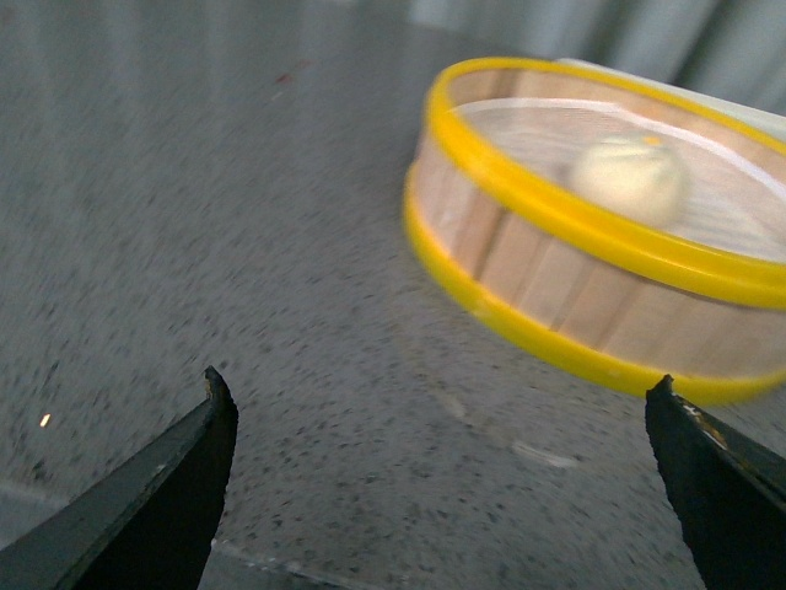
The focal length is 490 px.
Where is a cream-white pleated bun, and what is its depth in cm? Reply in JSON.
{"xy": [631, 175], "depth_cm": 22.8}
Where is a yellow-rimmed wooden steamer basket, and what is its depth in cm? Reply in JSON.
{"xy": [623, 301], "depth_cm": 17.1}
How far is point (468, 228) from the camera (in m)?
0.197
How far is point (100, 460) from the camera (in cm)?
13.5
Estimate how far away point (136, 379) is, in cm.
15.6
